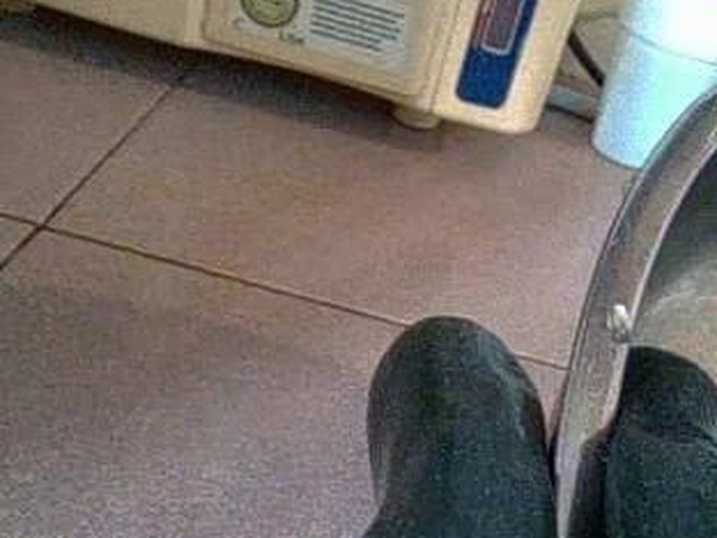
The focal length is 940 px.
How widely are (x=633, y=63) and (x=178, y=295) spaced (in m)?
0.222

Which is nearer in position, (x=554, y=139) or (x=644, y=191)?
(x=644, y=191)

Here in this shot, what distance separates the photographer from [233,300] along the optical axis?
25.7 centimetres

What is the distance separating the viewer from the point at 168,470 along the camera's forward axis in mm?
201

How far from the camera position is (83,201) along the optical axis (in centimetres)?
27.7

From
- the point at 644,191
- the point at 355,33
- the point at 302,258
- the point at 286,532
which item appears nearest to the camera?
the point at 644,191

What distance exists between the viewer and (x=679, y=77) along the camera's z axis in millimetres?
372

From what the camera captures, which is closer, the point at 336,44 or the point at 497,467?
the point at 497,467

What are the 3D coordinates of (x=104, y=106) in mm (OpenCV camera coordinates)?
(-82, -52, 323)

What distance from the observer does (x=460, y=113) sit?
33.3 centimetres

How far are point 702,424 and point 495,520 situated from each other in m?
0.025

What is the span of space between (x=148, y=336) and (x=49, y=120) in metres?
0.104

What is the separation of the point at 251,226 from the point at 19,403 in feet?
0.321

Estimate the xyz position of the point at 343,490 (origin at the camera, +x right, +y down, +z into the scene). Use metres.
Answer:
(-0.003, 0.050, 0.206)

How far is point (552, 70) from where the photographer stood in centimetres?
33.5

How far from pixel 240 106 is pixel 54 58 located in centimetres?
6.3

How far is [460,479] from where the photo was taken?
7.0 cm

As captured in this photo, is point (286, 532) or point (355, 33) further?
point (355, 33)

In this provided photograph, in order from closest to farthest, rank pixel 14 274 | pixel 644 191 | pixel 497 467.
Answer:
pixel 497 467 → pixel 644 191 → pixel 14 274

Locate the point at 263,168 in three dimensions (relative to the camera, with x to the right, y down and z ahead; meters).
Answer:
(-0.030, -0.032, 0.316)

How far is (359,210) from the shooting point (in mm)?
310

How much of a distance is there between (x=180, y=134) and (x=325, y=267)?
3.07 inches

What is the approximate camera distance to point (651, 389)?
0.084 meters
